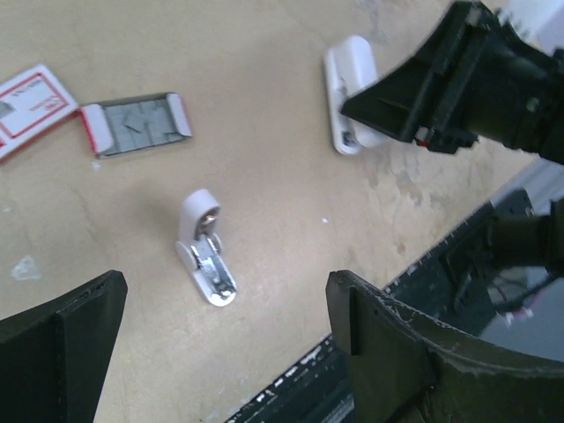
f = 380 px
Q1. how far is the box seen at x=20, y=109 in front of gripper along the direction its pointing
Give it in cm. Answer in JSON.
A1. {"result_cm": 13.3}

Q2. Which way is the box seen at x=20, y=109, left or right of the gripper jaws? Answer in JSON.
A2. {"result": "left"}

